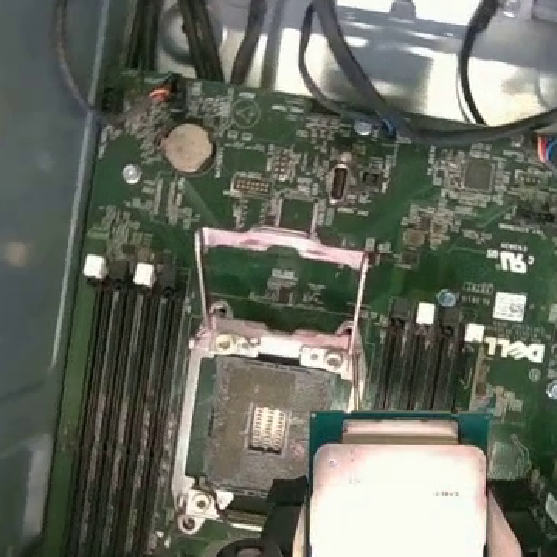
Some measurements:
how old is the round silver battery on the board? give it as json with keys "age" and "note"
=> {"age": null, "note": "can't tell the battery's age from a photo"}
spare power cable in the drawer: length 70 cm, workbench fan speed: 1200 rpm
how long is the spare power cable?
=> 70 cm
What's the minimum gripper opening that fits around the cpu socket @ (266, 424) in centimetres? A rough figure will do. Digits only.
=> 8
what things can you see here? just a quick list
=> motherboard, cpu, cpu socket, memory slots, coin cell battery, cables, gripper
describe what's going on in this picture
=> a green computer motherboard sits inside a metal case, seen from above. a processor is held in dark gripper fingers near the bottom, close to an open socket with its metal frame lifted. there are long black slots on both sides and dark cables running across the top.
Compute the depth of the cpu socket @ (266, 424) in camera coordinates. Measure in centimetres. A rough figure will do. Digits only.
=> 27
